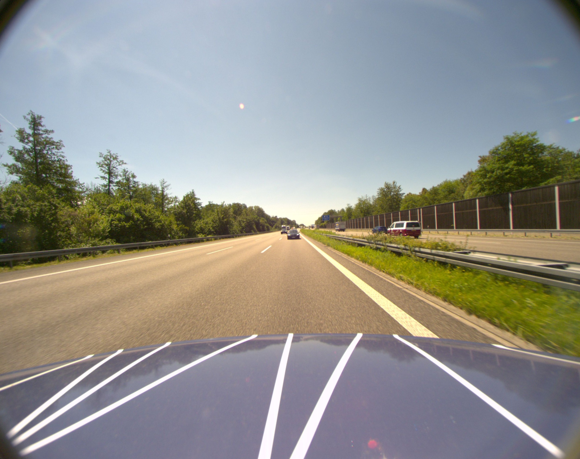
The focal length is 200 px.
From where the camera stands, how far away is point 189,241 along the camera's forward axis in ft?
99.0

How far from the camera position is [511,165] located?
22.7 meters

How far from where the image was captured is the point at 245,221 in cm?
6818

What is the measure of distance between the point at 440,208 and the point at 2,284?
44496 mm

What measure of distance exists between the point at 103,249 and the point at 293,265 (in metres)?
14.1

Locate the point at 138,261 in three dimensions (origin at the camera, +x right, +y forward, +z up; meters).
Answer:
(-8.94, 11.92, -1.76)

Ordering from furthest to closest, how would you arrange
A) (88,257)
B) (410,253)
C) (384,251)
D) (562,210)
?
1. (562,210)
2. (88,257)
3. (384,251)
4. (410,253)

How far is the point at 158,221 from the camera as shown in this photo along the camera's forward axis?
2529 centimetres

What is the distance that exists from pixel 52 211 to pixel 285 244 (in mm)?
18287

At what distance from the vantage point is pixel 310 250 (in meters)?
15.1

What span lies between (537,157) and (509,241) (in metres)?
15.1

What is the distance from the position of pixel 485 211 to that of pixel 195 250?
34185 millimetres

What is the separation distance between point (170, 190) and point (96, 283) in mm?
61568

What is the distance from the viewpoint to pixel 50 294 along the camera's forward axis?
228 inches

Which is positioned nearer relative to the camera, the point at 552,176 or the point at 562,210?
the point at 562,210

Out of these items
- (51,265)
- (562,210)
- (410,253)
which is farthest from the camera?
(562,210)

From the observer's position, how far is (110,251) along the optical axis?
55.5ft

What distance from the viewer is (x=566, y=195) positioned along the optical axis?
18208 millimetres

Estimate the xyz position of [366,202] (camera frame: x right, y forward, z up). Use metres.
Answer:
(27.86, 75.22, 10.81)

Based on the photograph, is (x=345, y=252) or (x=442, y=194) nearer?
(x=345, y=252)

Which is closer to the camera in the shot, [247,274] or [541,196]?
[247,274]

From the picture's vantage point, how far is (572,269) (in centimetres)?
646

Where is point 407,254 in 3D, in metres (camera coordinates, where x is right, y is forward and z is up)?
(4.35, 7.59, -0.83)
